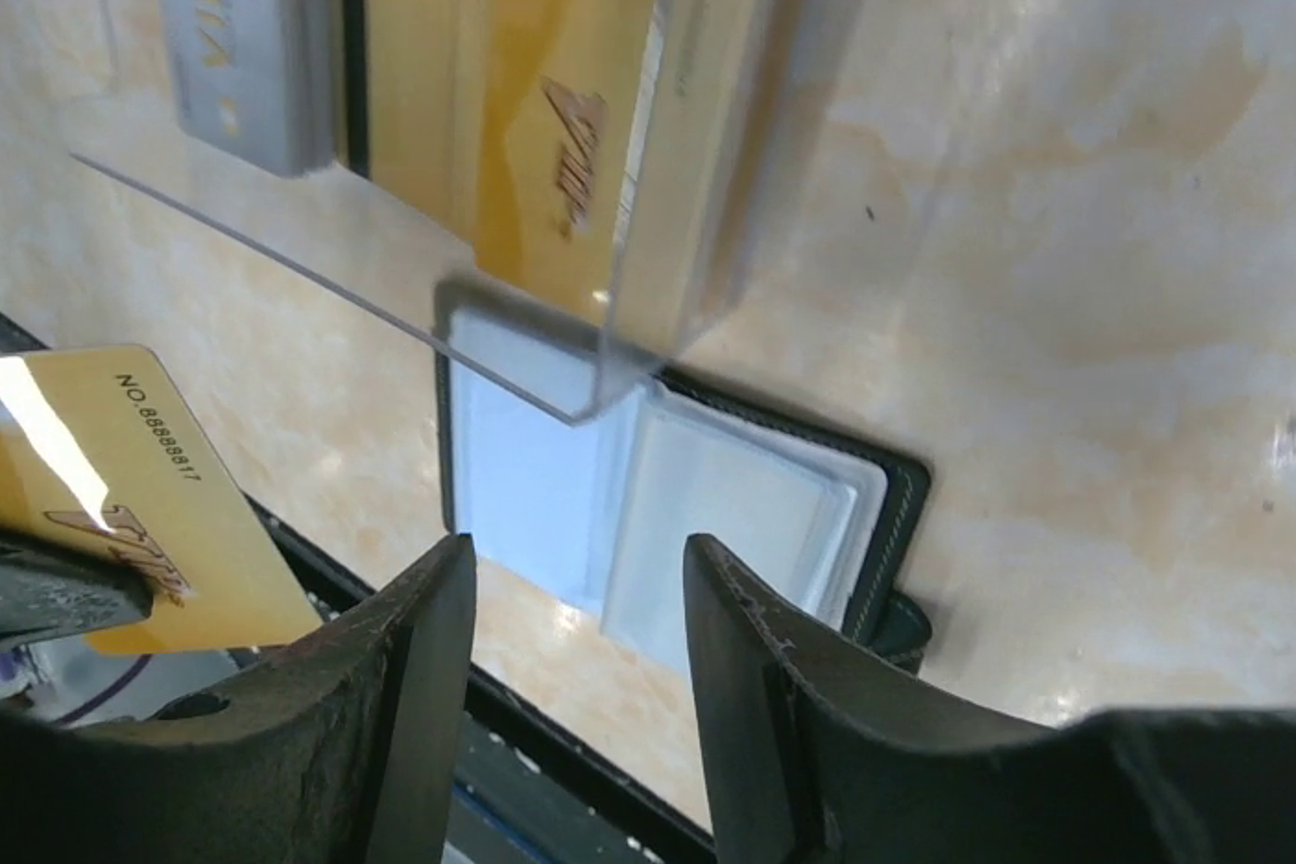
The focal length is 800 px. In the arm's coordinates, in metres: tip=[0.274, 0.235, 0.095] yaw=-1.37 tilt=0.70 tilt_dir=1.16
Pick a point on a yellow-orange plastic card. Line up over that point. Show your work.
Yellow-orange plastic card: pixel (95, 488)
Going straight down, the gripper lands at: (762, 395)
Error right in the image: about -0.069 m
Error up in the image: about 0.014 m (measured in the arm's xy plane; from this camera angle, the point appears below the landing spot)
Image right, in the arm's axes = (cos(yaw), sin(yaw)) = (cos(-1.37), sin(-1.37)) = (0.199, -0.980)
Image up, in the arm's axes = (-sin(yaw), cos(yaw)) = (0.980, 0.199)
Move = error right * image right + error up * image up = -0.069 * (0.199, -0.980) + 0.014 * (0.980, 0.199) = (0.000, 0.070) m
New position = tip + move = (0.274, 0.235) + (0.000, 0.070) = (0.274, 0.305) m
Length of the move = sqrt(0.000^2 + 0.070^2) = 0.070 m
Already lined up (within 0.02 m)? 0.070 >= 0.02, so no
